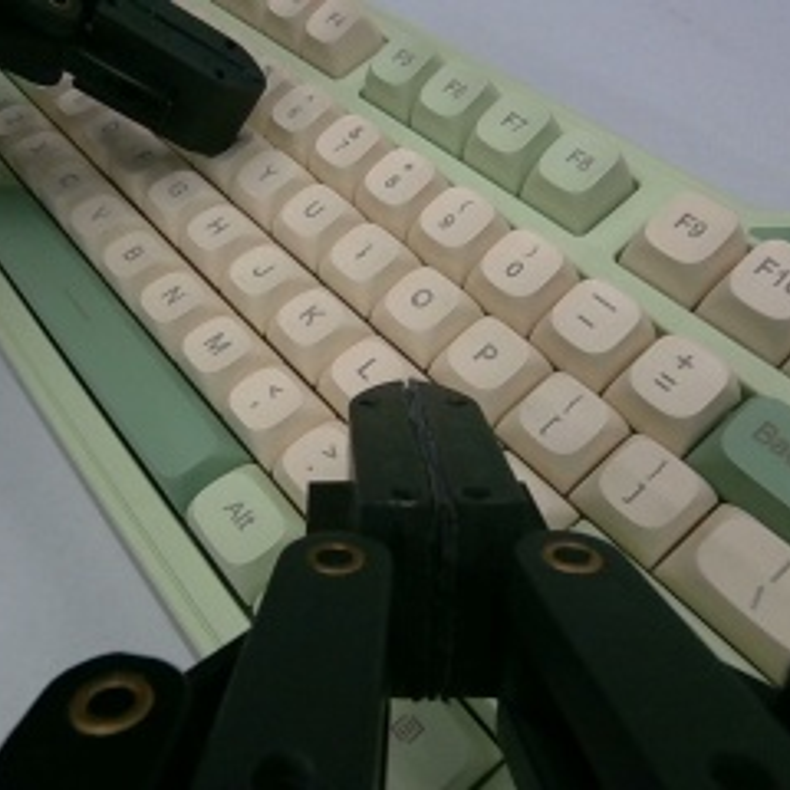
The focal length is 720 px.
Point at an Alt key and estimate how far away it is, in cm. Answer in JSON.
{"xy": [235, 508], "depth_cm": 13.2}
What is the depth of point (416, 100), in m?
0.17
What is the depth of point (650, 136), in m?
0.20
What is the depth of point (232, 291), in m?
0.16
